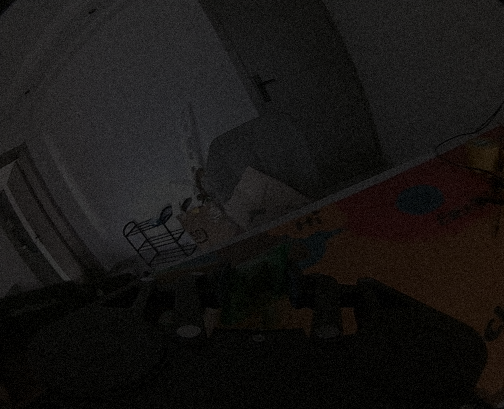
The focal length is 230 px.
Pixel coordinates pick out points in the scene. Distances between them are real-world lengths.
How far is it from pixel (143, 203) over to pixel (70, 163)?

1.04 metres.

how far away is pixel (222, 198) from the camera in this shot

1.04 metres.

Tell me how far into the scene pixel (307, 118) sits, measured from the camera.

1.77 metres.

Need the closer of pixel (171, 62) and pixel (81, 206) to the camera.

Pixel (171, 62).

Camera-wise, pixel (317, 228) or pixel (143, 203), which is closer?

Pixel (317, 228).

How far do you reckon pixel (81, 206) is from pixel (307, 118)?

2.57 metres.

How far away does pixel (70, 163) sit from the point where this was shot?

1.92 metres.

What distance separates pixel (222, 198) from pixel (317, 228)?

0.67 metres.

